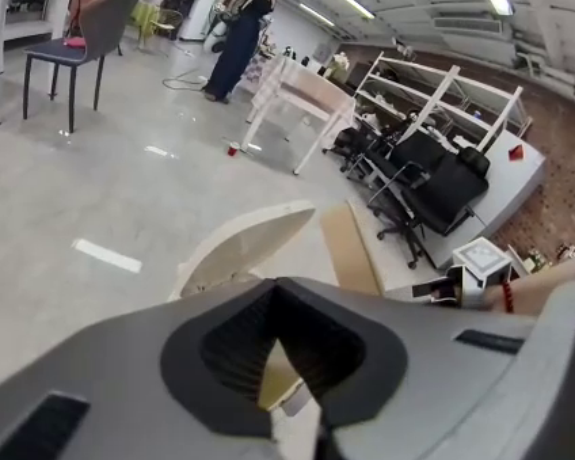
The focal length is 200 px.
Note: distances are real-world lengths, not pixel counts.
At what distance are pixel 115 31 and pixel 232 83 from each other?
141.0cm

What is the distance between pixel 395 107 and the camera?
2953mm

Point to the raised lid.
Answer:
(236, 243)

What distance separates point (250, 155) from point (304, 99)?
58.8 centimetres

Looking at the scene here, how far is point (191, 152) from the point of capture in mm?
1128

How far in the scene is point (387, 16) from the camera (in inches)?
94.55

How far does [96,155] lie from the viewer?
70.8 cm

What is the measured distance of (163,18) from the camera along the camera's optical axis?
1.682 m

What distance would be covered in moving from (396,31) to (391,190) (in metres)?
3.668

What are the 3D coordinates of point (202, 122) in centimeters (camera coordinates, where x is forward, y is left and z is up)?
(141.0, 69.3, 85.3)

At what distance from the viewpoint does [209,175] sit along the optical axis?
3.590ft

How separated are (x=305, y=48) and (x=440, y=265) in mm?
5294

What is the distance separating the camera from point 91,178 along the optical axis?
64.5 centimetres

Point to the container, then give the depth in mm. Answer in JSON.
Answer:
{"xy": [351, 243], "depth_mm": 352}

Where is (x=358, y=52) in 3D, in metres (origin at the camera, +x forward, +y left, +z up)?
(3.621, -1.866, 4.143)

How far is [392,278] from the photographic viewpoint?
1.456 meters

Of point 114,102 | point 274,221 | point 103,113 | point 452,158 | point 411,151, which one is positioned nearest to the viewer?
point 274,221

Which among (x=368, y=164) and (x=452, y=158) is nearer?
(x=452, y=158)

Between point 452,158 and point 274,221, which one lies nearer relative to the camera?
point 274,221
